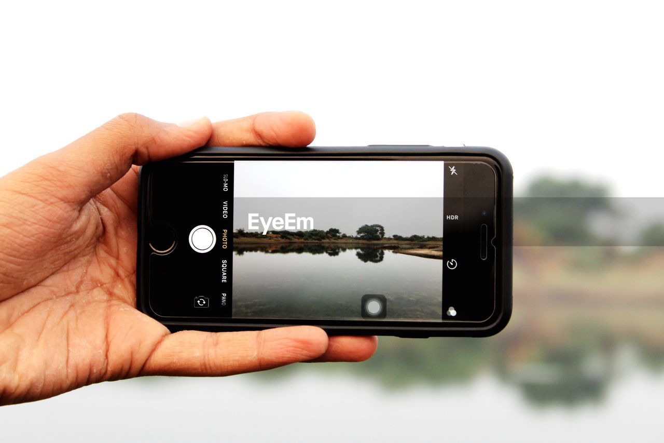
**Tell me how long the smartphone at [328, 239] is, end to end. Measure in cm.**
14.1 cm.

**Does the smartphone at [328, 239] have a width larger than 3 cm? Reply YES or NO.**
YES.

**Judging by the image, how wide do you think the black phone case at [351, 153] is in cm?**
7.0 cm.

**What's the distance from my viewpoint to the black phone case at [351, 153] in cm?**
25.4 cm.

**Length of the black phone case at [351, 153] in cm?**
14.1 cm.

